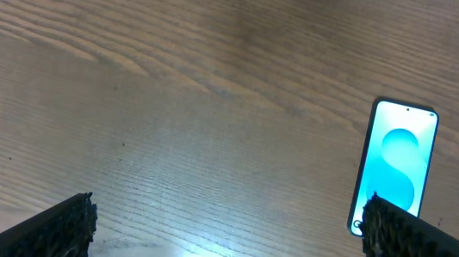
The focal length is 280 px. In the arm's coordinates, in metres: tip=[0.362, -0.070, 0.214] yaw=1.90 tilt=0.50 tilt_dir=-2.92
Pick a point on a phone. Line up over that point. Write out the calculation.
Phone: pixel (398, 147)
Going straight down, the gripper lands at: (217, 151)
Gap right in the image ≈ 0.204 m
Gap up in the image ≈ 0.007 m
Image right, in the arm's axes = (cos(yaw), sin(yaw)) = (cos(1.90), sin(1.90)) = (-0.323, 0.946)
Image up, in the arm's axes = (-sin(yaw), cos(yaw)) = (-0.946, -0.323)
Move = gap right × image right + gap up × image up = 0.204 × (-0.323, 0.946) + 0.007 × (-0.946, -0.323) = (-0.073, 0.191) m
Goal = tip + move = (0.362, -0.070) + (-0.073, 0.191) = (0.289, 0.121) m
Length of the move = √((-0.073)² + 0.191²) = 0.204 m
Already lined up (within 0.02 m)? 0.204 ≥ 0.02, so no
